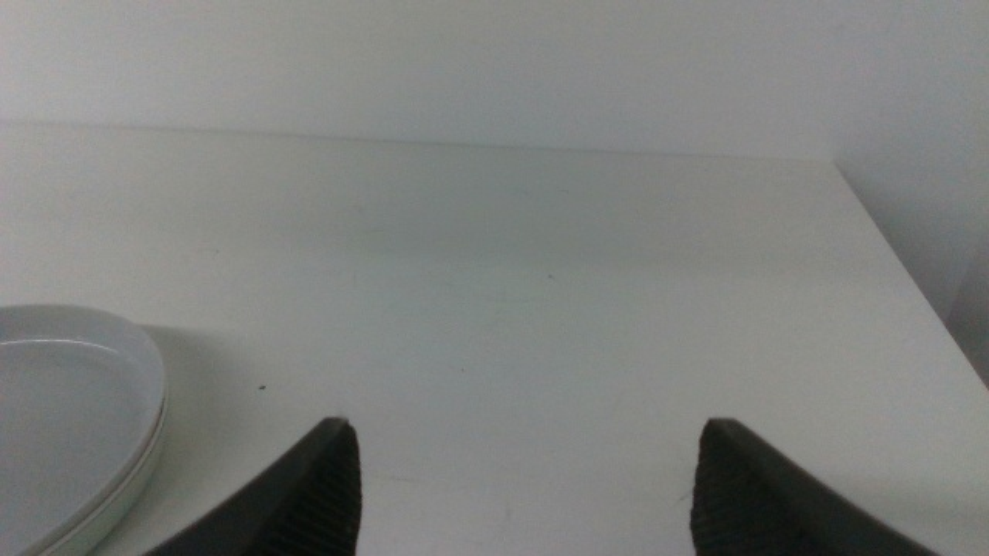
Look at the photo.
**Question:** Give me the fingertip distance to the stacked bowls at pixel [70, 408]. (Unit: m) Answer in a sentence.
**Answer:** I estimate 0.305 m.

